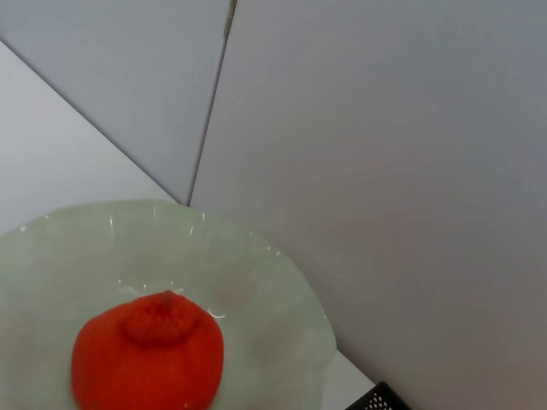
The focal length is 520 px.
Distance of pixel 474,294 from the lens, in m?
Somewhere near 0.315 m.
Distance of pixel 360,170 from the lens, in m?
Somewhere near 0.345 m.
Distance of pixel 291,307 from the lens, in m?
Somewhere near 0.365 m.
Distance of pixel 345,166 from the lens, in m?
Somewhere near 0.353 m.
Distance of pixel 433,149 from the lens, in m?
Somewhere near 0.307 m.
